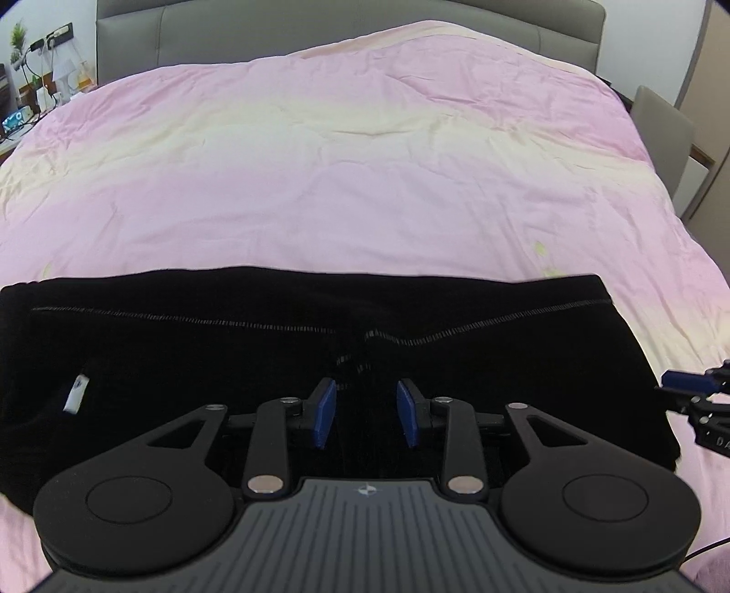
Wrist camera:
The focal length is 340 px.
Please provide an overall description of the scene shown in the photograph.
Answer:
A bed with a pastel bed cover and a padded headboard fills most of the view, and a black garment or piece of fabric lies across it. Dark gripper hardware is visible in the foreground, with part of another mechanical device at the right edge. Small items and cables are gathered at the upper left, and a chair stands at the upper right.
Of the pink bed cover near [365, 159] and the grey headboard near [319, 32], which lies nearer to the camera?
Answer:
the pink bed cover
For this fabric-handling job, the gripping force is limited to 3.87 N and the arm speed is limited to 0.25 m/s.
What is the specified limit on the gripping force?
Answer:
3.87 N
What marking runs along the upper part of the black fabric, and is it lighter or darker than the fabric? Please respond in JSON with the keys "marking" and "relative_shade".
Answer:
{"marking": "line of stitching", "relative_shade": "lighter"}
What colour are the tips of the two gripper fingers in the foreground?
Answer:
The tips of the gripper fingers are blue.
